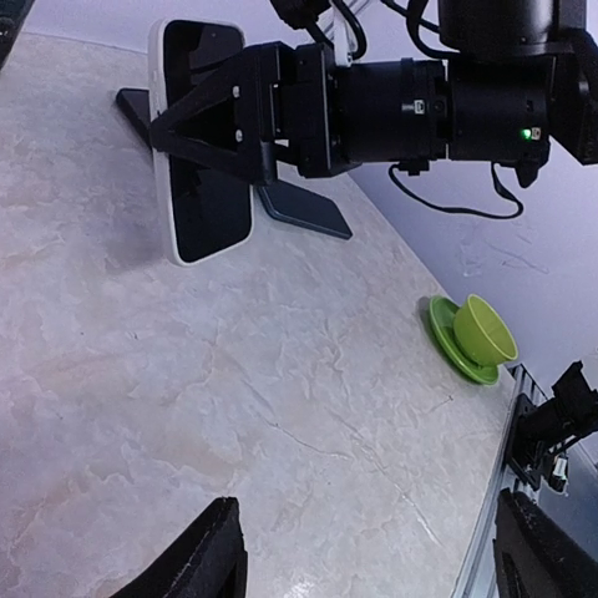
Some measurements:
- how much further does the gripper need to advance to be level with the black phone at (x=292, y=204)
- approx. 44.0 centimetres
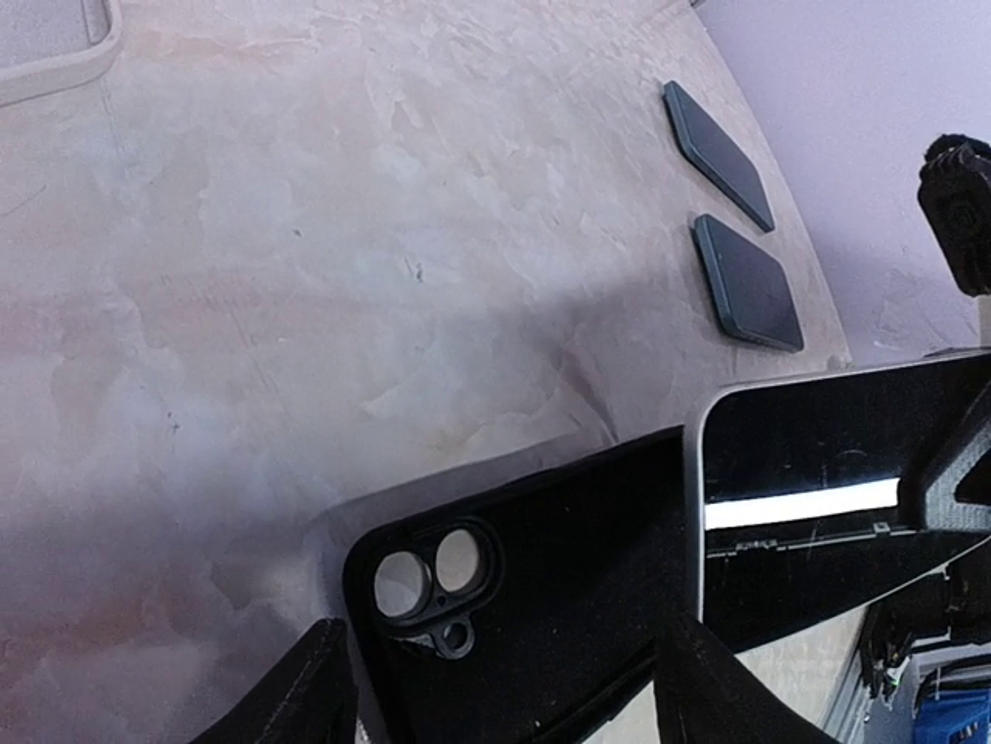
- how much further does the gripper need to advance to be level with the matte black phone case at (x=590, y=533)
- approx. 6.2 centimetres
